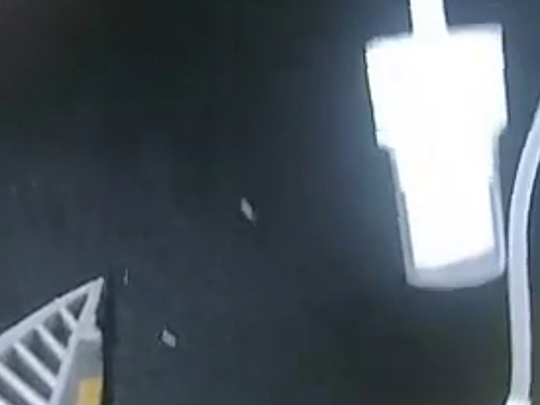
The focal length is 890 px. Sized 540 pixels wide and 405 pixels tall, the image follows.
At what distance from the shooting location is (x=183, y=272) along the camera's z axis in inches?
7.03

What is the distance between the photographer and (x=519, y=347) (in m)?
0.178

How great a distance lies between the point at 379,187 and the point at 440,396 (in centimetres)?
4.3

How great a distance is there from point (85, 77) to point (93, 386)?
0.081 metres

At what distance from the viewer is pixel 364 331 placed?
0.586 feet

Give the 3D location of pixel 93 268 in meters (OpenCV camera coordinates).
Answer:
(-0.036, 0.013, 0.178)

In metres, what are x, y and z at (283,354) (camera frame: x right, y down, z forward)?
(0.003, 0.030, 0.179)

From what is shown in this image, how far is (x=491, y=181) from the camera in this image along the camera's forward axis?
6.65 inches

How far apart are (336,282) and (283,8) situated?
0.182 ft

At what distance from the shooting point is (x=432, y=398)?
0.179m

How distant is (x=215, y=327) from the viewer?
0.179 metres

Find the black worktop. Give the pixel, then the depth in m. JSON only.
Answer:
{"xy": [195, 175], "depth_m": 0.178}

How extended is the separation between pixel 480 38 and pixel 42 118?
0.087 m

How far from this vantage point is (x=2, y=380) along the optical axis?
0.105 metres

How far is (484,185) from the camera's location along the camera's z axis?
6.58 inches
